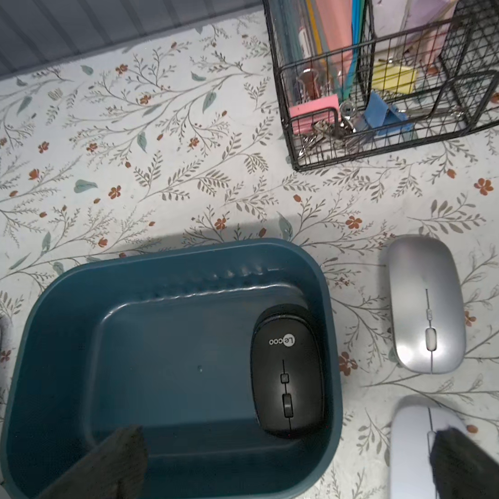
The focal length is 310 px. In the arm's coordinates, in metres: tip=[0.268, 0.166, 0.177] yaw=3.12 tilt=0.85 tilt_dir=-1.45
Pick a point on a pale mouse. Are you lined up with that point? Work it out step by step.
Pale mouse: at (411, 475)
Going straight down, the gripper lands at: (322, 418)
Offset right in the picture ≈ 0.060 m
Offset up in the picture ≈ -0.033 m
Picture right, in the arm's axes = (cos(yaw), sin(yaw)) = (cos(3.12), sin(3.12)) = (-1.000, 0.022)
Picture up, in the arm's axes = (-sin(yaw), cos(yaw)) = (-0.022, -1.000)
Move = offset right · picture right + offset up · picture up = 0.060 · (-1.000, 0.022) + (-0.033) · (-0.022, -1.000) = (-0.059, 0.034) m
New position = tip + move = (0.268, 0.166) + (-0.059, 0.034) = (0.209, 0.200) m
Distance to move = √((-0.059)² + 0.034²) = 0.068 m
Lined up (within 0.02 m)? 0.068 ≥ 0.02, so no
